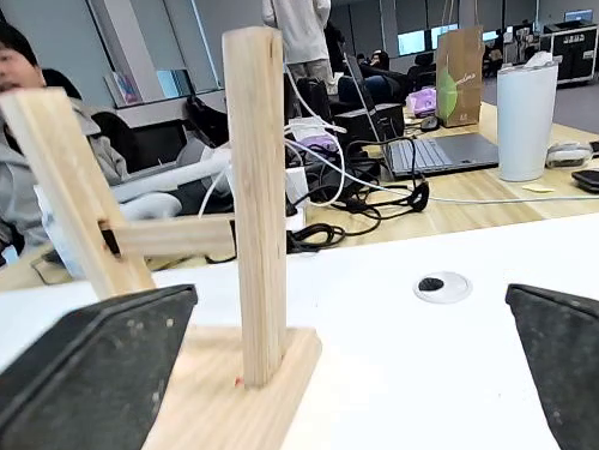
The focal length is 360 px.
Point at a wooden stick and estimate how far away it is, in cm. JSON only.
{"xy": [252, 51], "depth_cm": 17.6}
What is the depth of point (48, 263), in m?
0.616
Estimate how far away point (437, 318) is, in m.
0.327
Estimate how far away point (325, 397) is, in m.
0.267
